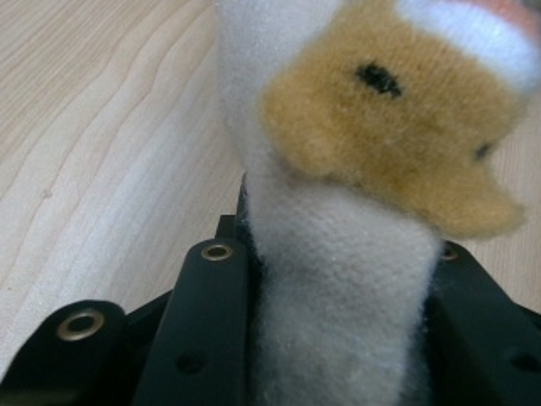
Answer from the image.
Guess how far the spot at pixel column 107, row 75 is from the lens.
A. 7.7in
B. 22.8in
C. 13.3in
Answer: A.
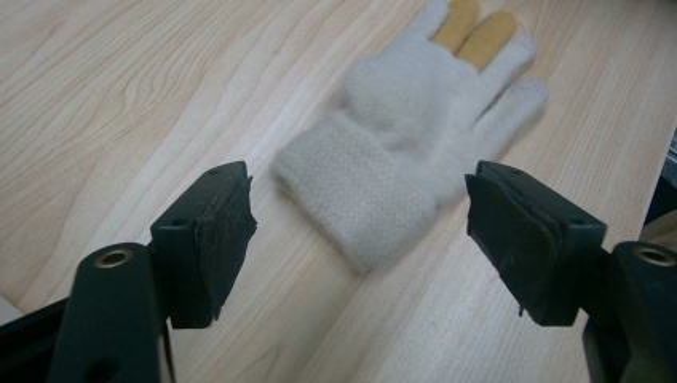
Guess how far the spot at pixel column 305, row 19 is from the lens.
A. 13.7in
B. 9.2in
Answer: B.
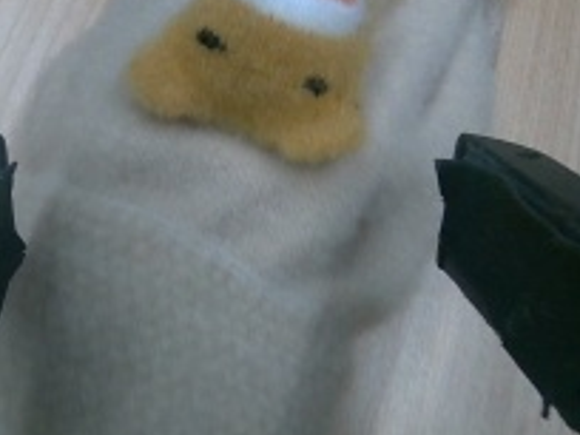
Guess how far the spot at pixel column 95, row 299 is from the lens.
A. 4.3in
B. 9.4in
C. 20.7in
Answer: A.
